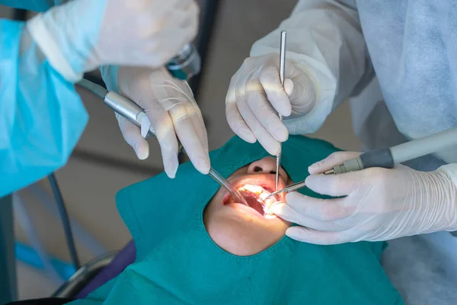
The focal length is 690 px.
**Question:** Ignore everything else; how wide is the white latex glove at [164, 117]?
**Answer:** Roughly 9.3 cm.

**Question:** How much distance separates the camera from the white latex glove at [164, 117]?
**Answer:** 79.0 cm from the camera.

